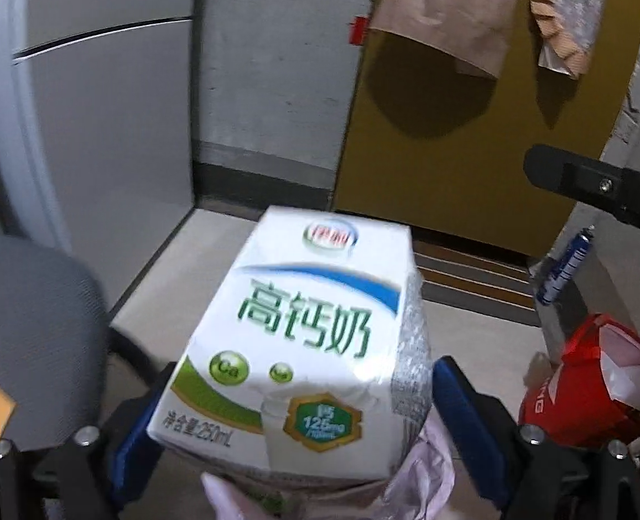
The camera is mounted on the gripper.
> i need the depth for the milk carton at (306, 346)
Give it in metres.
0.095 metres, roughly.
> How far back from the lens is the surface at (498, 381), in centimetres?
Approximately 73.8 centimetres.
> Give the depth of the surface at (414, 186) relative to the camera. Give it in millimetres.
It's about 886 millimetres away.
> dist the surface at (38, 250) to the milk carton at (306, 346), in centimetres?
24.8 centimetres
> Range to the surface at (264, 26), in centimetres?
72.1 centimetres from the camera.
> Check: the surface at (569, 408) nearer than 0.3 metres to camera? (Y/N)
N
